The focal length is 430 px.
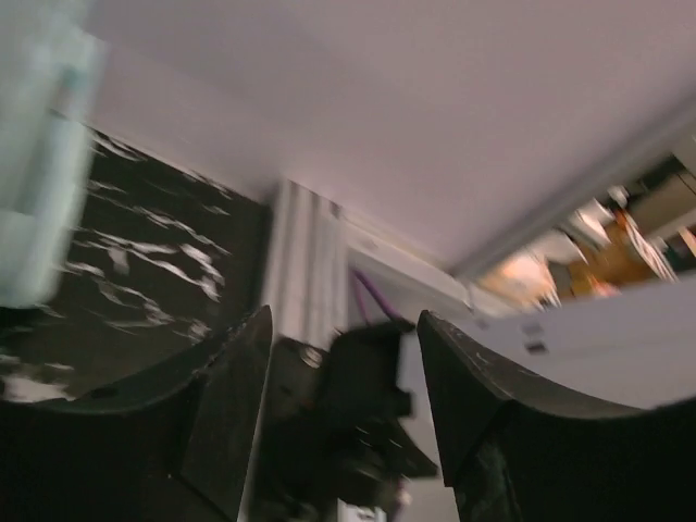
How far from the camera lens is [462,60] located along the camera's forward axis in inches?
15.82

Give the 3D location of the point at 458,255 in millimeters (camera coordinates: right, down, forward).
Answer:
(156, -14, 608)

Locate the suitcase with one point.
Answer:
[38, 163]

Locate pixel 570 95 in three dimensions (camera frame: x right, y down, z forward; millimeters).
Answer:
(223, -172, 424)

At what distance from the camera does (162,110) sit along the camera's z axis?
1.405 ft

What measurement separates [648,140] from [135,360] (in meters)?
0.524

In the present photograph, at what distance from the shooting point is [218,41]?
1.275ft

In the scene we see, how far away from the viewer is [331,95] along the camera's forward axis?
0.433 metres

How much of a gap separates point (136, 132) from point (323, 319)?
260 mm

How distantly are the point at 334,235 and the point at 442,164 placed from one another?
0.493ft

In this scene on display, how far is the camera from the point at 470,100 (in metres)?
0.432

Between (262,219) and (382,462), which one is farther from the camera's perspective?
(262,219)

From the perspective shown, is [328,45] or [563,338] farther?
[328,45]

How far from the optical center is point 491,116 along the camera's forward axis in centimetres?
44.6

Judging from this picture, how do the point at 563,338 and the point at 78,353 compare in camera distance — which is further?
the point at 78,353

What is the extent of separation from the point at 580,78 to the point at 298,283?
0.343 m

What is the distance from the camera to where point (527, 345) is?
0.597ft

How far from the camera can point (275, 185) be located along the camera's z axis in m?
0.503
